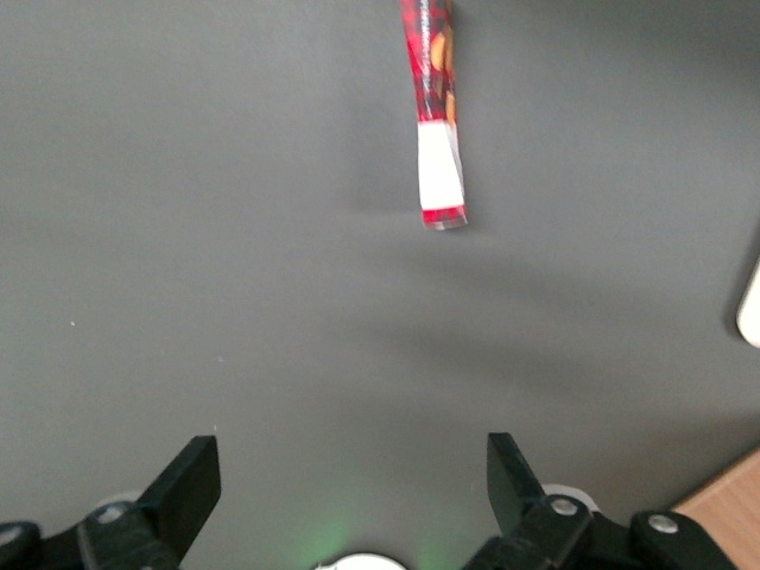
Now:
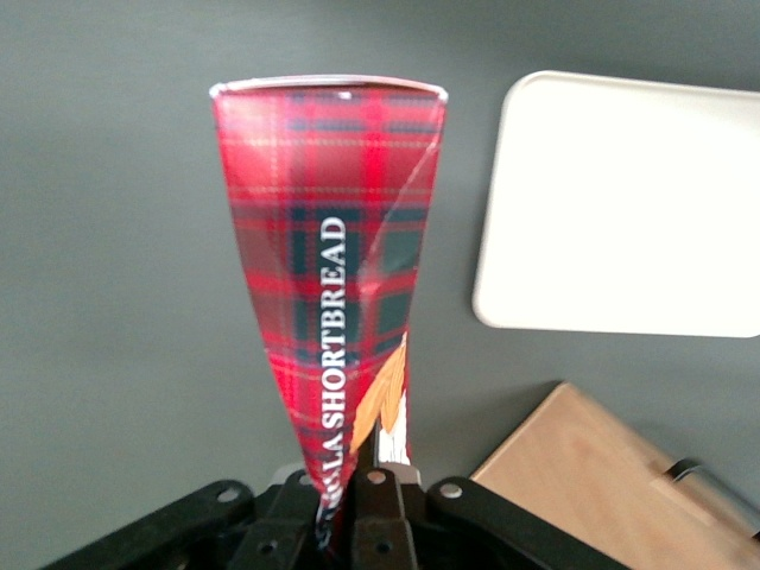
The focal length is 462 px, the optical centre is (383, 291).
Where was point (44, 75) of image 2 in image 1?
[393, 95]
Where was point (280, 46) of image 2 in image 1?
[599, 74]
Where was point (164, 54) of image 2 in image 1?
[495, 79]
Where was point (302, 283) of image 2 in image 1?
moved
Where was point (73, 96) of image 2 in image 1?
[411, 113]
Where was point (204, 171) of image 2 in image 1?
[506, 181]
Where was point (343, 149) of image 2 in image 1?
out of view
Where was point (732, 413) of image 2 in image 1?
out of view
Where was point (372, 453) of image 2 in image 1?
on the gripper
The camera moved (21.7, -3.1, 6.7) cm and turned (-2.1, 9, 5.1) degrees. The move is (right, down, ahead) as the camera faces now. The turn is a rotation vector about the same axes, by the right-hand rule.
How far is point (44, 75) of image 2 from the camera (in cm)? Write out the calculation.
Match in image 1: (393, 95)
Lens distortion: small
Without the rotation = (393, 95) rotated by (2.1, -9, -5.1) degrees = (301, 75)
Shift in x = 301 - 44 = 257 px
Pixels from centre = 301 - 383 = -82 px
Depth = (focal length · move right - pixels from centre · move ahead) / shift = (462 · 21.7 - (-82) · 6.7) / 257 = (10025.4 - (-549.4)) / 257 = 10574.8 / 257 = 41.1 cm
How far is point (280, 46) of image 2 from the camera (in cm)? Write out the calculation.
Match in image 1: (599, 74)
Lens distortion: small
Without the rotation = (599, 74) rotated by (2.1, -9, -5.1) degrees = (499, 51)
Shift in x = 499 - 280 = 219 px
Pixels from centre = 499 - 383 = 116 px
Depth = (focal length · move right - pixels from centre · move ahead) / shift = (462 · 21.7 - 116 · 6.7) / 219 = (10025.4 - 777.2) / 219 = 9248.2 / 219 = 42.2 cm
